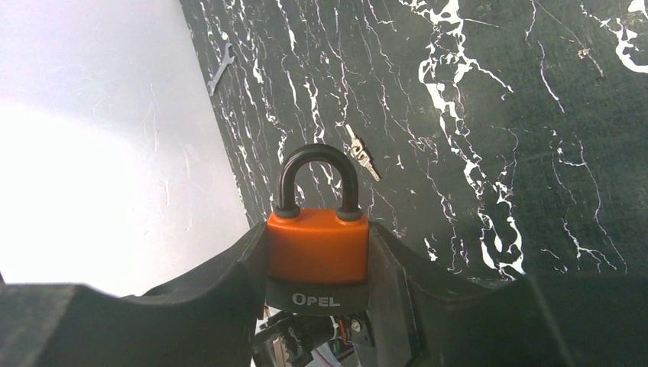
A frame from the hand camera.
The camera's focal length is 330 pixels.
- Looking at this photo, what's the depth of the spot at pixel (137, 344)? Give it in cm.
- Its depth is about 4.6 centimeters.
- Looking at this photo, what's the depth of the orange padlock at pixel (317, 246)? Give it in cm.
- Its depth is about 13.1 centimeters.
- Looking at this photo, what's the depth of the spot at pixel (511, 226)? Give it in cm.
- Its depth is about 28.2 centimeters.
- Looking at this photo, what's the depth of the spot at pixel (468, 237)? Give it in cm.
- Its depth is about 31.8 centimeters.
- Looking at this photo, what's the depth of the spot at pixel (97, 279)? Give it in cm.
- Its depth is about 65.4 centimeters.
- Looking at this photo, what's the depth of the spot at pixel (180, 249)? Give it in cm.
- Its depth is about 74.6 centimeters.
